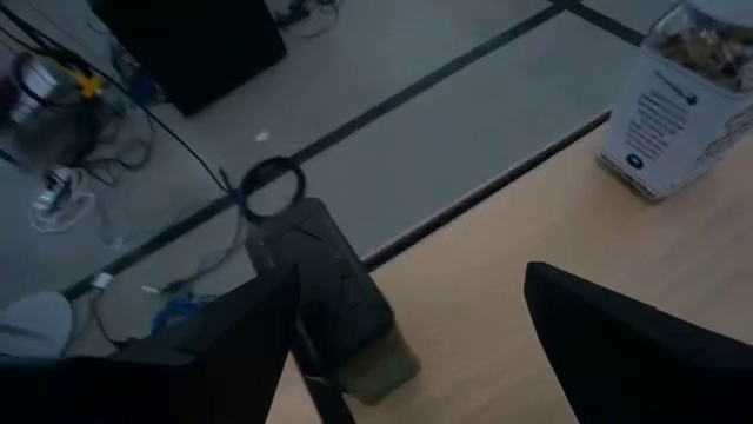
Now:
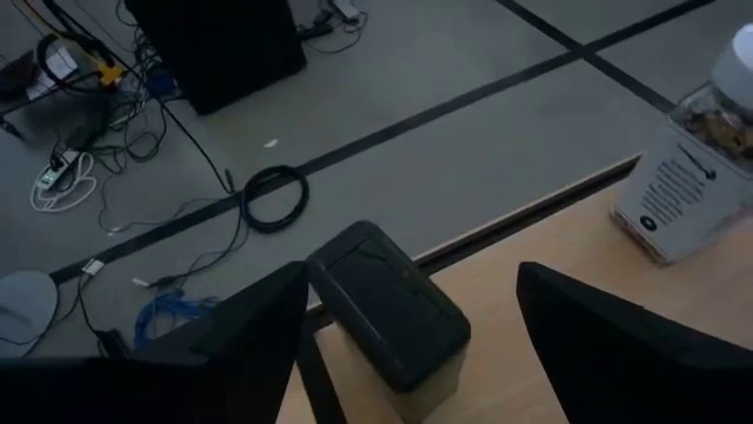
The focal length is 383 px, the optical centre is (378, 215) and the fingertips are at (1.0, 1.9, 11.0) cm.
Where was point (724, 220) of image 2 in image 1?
[711, 147]
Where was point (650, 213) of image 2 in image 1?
[635, 150]
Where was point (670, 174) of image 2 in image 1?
[651, 106]
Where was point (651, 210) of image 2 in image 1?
[636, 146]
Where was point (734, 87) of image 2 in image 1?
[707, 3]
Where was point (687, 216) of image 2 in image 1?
[672, 147]
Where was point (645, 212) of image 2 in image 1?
[630, 150]
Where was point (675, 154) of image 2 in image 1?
[655, 84]
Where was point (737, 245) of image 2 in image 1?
[733, 169]
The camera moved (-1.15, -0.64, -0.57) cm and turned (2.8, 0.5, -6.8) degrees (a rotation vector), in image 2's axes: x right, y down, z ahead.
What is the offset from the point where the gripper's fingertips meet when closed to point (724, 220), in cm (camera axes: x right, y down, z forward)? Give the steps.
Match in image 1: (711, 147)
Lens distortion: small
With the camera's turn undone = (711, 147) rotated by (-2.8, -0.5, 6.8) degrees = (708, 206)
Shift in x = 708 − 724 = -16 px
Pixels from centre = 708 − 378 = 330 px
Depth = (focal length × move right − pixels from centre × move ahead) ÷ shift = (383 × (-1.15) − 330 × (-0.57)) ÷ (-16) = (-440.45 − (-188.1)) ÷ (-16) = -252.35 ÷ (-16) = 15.8 cm
Right of the camera ≈ 14.5 cm
Down from the camera ≈ 0.2 cm
Offset = (right, down, depth) − fingertips = (14.5, 0.2, 15.8) − (1.0, 1.9, 11.0) = (13.5, -1.7, 4.8) cm
Between the fingers? no
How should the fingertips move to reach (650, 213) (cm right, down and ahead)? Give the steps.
Match in image 1: (635, 150)
Lens distortion: small
With the camera's turn undone = (635, 150) rotated by (-2.8, -0.5, 6.8) degrees = (634, 200)
Shift in x = 634 − 650 = -16 px
Pixels from centre = 634 − 378 = 256 px
Depth = (focal length × move right − pixels from centre × move ahead) ÷ shift = (383 × (-1.15) − 256 × (-0.57)) ÷ (-16) = (-440.45 − (-145.92)) ÷ (-16) = -294.53 ÷ (-16) = 18.4 cm
Right of the camera = (x − centre x) × depth ÷ focal length = (650 − 378) × 18.4 ÷ 383 = 13.1 cm
Down from the camera = (y − centre y) × depth ÷ focal length = (213 − 215) × 18.4 ÷ 383 = -0.1 cm
Offset = (right, down, depth) − fingertips = (13.1, -0.1, 18.4) − (1.0, 1.9, 11.0) = (12.1, -2.0, 7.4) cm
Between the fingers? no
